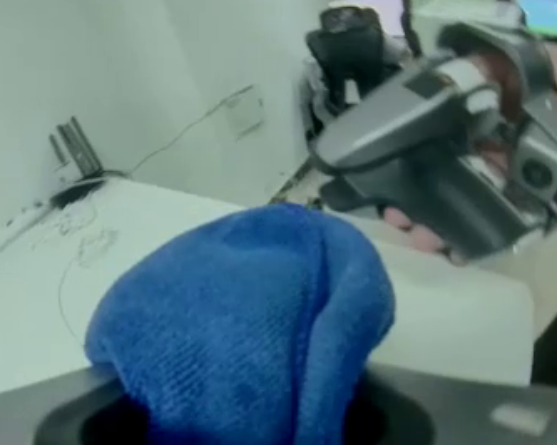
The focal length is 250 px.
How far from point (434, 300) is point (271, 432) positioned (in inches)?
8.65

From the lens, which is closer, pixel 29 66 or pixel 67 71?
pixel 29 66

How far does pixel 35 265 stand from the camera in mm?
363

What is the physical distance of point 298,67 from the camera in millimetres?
1548

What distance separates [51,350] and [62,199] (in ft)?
1.696

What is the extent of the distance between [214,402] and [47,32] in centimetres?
111.4

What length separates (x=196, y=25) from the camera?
0.829m

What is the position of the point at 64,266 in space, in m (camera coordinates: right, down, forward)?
(-0.384, 0.083, 0.348)

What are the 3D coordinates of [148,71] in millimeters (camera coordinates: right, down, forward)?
(-518, -651, 869)

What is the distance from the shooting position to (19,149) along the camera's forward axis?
0.535 m

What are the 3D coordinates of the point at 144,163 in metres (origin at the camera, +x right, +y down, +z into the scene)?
(-0.543, -0.253, 0.925)

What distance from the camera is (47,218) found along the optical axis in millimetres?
524

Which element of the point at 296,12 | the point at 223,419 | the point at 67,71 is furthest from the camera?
the point at 296,12

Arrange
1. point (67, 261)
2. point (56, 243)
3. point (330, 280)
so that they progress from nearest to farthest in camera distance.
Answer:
1. point (330, 280)
2. point (67, 261)
3. point (56, 243)

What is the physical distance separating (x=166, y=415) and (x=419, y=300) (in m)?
0.239

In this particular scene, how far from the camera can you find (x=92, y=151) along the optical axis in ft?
2.001

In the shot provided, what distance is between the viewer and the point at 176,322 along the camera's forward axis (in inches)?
2.72

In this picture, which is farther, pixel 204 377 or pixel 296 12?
pixel 296 12

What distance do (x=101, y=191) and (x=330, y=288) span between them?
73.3cm

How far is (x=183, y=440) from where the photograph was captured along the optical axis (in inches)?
2.31

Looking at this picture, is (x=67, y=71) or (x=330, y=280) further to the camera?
(x=67, y=71)

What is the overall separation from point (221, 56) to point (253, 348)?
3.984 feet

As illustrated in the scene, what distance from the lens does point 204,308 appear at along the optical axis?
0.073 metres
